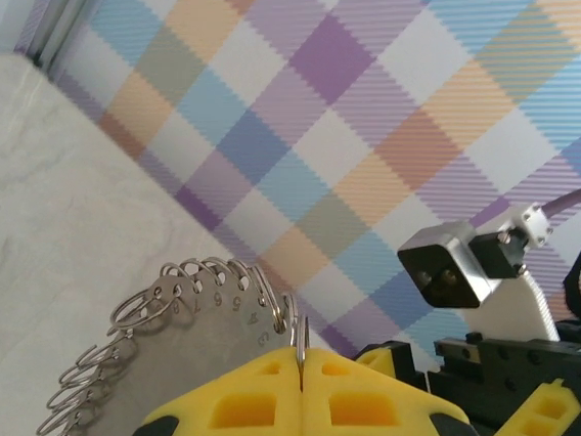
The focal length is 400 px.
### Next: depth of pixel (570, 98) minus depth of pixel (528, 419).
(1) 537 mm
(2) 361 mm
2

### Distance from camera to pixel (107, 242): does it exceed 1000 mm?
(1) Yes
(2) No
2

### Pixel (390, 225) is how far from pixel (528, 419)?
(1) 1017 mm
(2) 235 mm
(3) 2117 mm
(4) 489 mm
4

### Estimate how far from the lens pixel (451, 295) is.
(1) 212 mm
(2) 150 mm
(3) 106 mm
(4) 300 mm
1

### Depth reading at pixel (390, 225)?
(1) 1242 mm
(2) 621 mm
2

### Of pixel (8, 340) and pixel (83, 62), is the latter farther from the camera?
(1) No
(2) Yes
2

### Estimate the true distance between pixel (8, 340) and pixel (107, 242).
(1) 785 mm
(2) 269 mm
(3) 460 mm
(4) 158 mm
4

